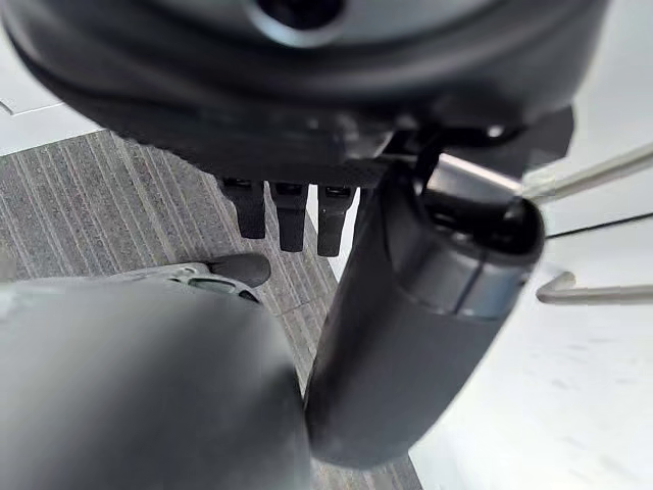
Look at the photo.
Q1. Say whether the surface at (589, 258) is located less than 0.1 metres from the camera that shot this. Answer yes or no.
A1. no

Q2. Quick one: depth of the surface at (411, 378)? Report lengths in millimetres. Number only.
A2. 62

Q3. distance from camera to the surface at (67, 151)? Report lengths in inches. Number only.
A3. 21.6

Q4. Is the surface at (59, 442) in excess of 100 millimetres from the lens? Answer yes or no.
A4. no

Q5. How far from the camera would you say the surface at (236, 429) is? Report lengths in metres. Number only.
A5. 0.072

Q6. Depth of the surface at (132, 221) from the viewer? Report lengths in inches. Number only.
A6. 22.3

